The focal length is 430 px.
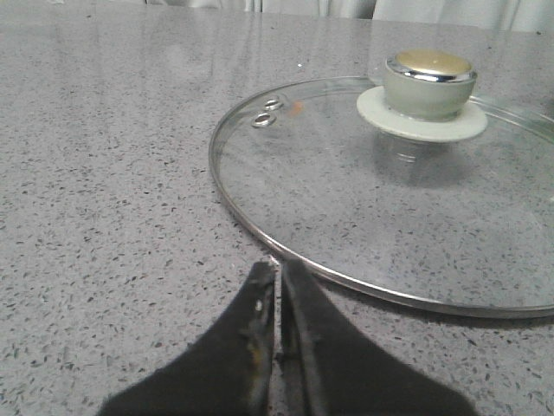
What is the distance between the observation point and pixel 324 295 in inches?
3.63

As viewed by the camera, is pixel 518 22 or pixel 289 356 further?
pixel 518 22

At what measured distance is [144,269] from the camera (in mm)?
180

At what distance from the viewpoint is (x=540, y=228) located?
0.218 metres

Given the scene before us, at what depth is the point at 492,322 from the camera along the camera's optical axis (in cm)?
16.8

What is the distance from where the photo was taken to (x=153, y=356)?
147 millimetres

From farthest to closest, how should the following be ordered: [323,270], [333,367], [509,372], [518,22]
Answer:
1. [518,22]
2. [323,270]
3. [509,372]
4. [333,367]

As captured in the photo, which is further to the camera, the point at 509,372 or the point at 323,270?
the point at 323,270

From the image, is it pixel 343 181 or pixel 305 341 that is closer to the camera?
pixel 305 341

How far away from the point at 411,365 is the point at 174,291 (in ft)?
0.304

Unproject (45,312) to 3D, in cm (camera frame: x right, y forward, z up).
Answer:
(-8.6, 15.9, -4.5)

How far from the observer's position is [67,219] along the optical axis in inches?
8.01

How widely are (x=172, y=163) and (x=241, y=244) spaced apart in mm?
83

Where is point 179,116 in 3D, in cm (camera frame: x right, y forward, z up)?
(-7.0, 30.6, 5.3)

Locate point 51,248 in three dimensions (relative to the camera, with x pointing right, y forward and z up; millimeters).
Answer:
(-98, 187, -25)

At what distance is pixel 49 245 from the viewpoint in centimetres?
18.8

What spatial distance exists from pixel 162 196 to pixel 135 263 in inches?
1.97

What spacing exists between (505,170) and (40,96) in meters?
0.327

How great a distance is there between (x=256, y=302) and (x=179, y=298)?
8.6 centimetres

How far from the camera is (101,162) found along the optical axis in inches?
9.76

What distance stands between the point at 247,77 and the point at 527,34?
0.407m

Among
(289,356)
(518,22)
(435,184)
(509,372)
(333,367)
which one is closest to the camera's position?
(333,367)

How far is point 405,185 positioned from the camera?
0.244 meters
